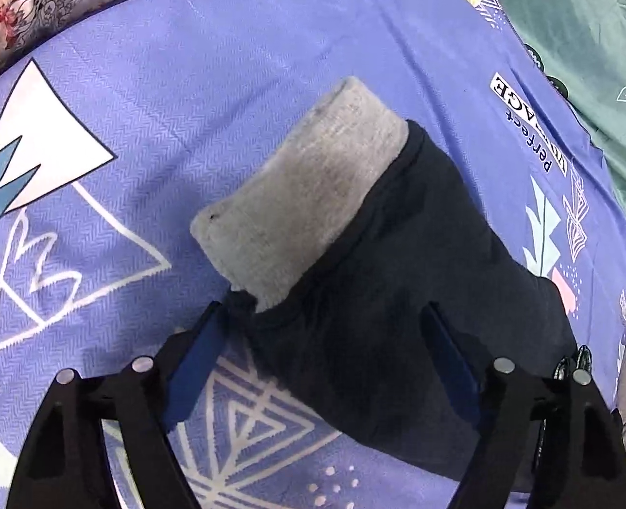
**Question:** Work out how far pixel (421,396) is from pixel (304,61). Answer in millimeters. No need to be exact. Number only.
**Answer:** 209

**Question:** What's the camera depth reading for pixel (359,342) in millimeters? No need to be exact. Number only.
**Answer:** 117

**Question:** depth from camera for pixel (304,61)
Answer in millimeters. No need to be exact. Number only.
**Answer:** 171

**Question:** I want to know how far pixel (175,156) is from pixel (359,342). Answer in millimeters. No need to be exact. Number only.
**Answer:** 117

